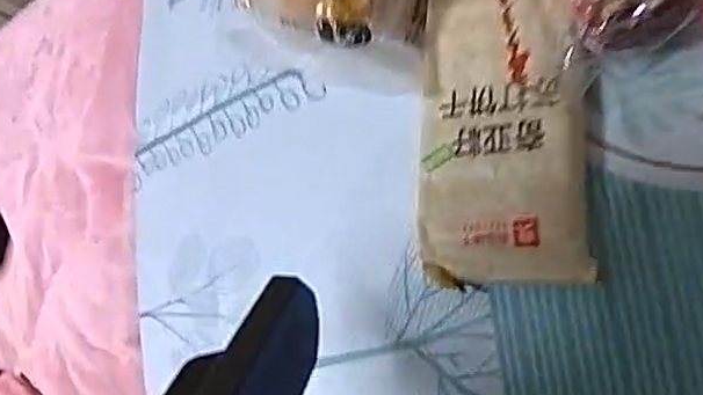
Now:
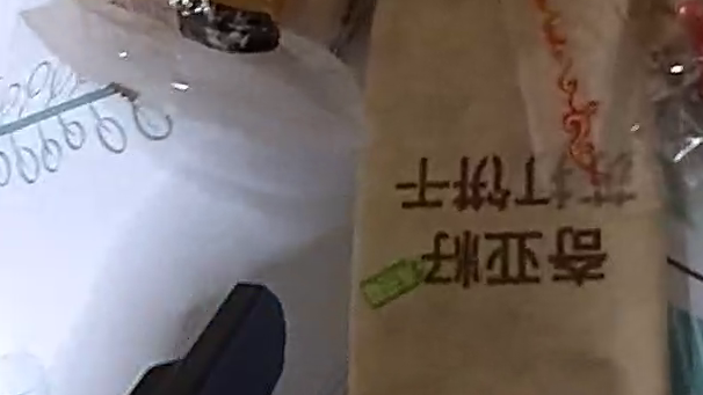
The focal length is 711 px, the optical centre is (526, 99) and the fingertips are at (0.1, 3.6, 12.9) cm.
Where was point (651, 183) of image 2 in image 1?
[568, 93]
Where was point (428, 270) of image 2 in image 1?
[456, 149]
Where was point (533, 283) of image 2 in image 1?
[507, 152]
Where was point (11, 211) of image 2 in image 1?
[227, 156]
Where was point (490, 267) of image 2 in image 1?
[485, 145]
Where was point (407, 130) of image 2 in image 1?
[444, 77]
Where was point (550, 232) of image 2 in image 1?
[516, 123]
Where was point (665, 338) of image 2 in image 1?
[580, 179]
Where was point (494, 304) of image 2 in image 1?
[487, 164]
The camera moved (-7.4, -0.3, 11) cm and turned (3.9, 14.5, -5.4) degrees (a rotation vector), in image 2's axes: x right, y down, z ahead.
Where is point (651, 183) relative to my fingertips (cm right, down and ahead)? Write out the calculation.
Same point in image 1: (568, 93)
Lens distortion: small
Corrected for the turn = (568, 93) rotated by (-3.9, -14.5, 5.4) degrees = (384, 137)
Shift in x = 384 - 651 = -267 px
Pixels from centre = 384 - 526 = -142 px
Depth = (focal length * move right - pixels from centre * move ahead) / shift = (711 * (-7.4) - (-142) * 11) / (-267) = (-5261.4 - (-1562)) / (-267) = -3699.4 / (-267) = 13.9 cm
Right of the camera = (x - centre x) * depth / focal length = (651 - 526) * 13.9 / 711 = 2.4 cm
Down from the camera = (y - centre y) * depth / focal length = (183 - 99) * 13.9 / 711 = 1.6 cm
Offset = (right, down, depth) - fingertips = (2.4, 1.6, 13.9) - (0.1, 3.6, 12.9) = (2.3, -2.0, 1.0) cm
Between the fingers? maybe
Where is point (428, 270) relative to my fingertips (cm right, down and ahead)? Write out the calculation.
Same point in image 1: (456, 149)
Lens distortion: small
Corrected for the turn = (456, 149) rotated by (-3.9, -14.5, 5.4) degrees = (257, 186)
Shift in x = 257 - 428 = -171 px
Pixels from centre = 257 - 526 = -269 px
Depth = (focal length * move right - pixels from centre * move ahead) / shift = (711 * (-7.4) - (-269) * 11) / (-171) = (-5261.4 - (-2959)) / (-171) = -2302.4 / (-171) = 13.5 cm
Right of the camera = (x - centre x) * depth / focal length = (428 - 526) * 13.5 / 711 = -1.9 cm
Down from the camera = (y - centre y) * depth / focal length = (270 - 99) * 13.5 / 711 = 3.2 cm
Offset = (right, down, depth) - fingertips = (-1.9, 3.2, 13.5) - (0.1, 3.6, 12.9) = (-2.0, -0.4, 0.6) cm
Between the fingers? maybe
